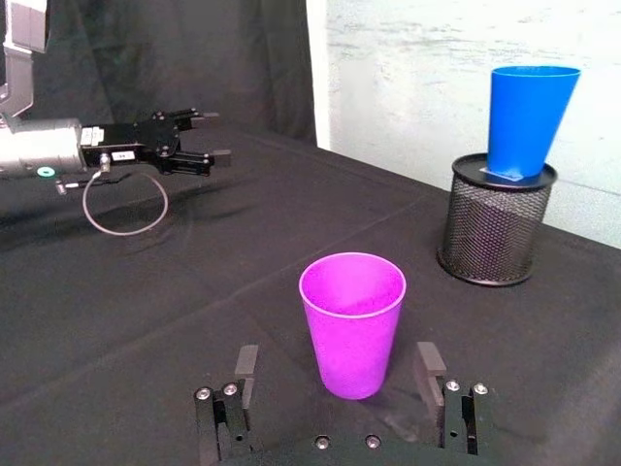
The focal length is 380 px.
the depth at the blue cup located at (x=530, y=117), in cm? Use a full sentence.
The blue cup located at (x=530, y=117) has a depth from the camera of 29.4 cm.
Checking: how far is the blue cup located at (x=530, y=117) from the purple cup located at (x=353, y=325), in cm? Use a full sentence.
The straight-line distance between the blue cup located at (x=530, y=117) and the purple cup located at (x=353, y=325) is 22.1 cm.
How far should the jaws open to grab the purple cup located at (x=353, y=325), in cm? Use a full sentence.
Edge to edge, the purple cup located at (x=353, y=325) spans 5.5 cm.
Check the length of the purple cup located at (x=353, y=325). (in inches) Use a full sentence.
The longest visible dimension of the purple cup located at (x=353, y=325) is 3.7 in.
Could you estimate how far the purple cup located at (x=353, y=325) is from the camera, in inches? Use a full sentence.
Seen from the camera, the purple cup located at (x=353, y=325) lies at a depth of 8.1 in.
